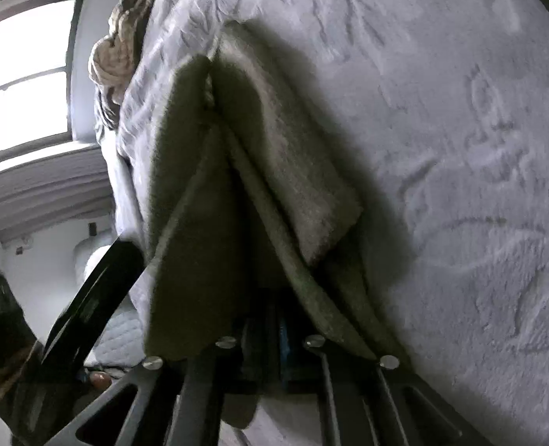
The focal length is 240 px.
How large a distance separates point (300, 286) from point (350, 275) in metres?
0.022

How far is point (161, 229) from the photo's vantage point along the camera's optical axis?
0.099 metres

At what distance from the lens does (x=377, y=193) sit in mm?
85

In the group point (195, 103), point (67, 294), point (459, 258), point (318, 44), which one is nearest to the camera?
point (459, 258)

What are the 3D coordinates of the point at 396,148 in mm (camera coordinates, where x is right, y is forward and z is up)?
(43, 74, 27)

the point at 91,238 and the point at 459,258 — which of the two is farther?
the point at 91,238

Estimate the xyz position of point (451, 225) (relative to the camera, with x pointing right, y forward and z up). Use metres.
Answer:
(0.059, 0.064, 0.000)

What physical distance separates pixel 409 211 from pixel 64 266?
2.455 m

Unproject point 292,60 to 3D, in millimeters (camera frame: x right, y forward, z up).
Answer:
(10, 99, 82)

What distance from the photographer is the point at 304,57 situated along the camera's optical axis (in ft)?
0.308

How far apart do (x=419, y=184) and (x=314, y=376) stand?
0.245 ft

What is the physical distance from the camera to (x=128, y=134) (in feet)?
1.395

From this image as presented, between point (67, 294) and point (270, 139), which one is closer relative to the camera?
point (270, 139)

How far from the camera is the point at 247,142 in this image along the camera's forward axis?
11.3 centimetres

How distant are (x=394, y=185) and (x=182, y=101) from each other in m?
0.102

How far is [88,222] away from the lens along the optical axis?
6.117ft

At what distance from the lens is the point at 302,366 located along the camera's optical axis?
72 millimetres

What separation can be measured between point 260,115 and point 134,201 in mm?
640

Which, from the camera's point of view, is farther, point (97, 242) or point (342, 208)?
point (97, 242)

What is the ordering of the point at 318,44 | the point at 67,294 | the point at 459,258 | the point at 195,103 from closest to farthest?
the point at 459,258
the point at 318,44
the point at 195,103
the point at 67,294

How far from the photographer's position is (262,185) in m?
0.111

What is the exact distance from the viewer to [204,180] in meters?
0.107
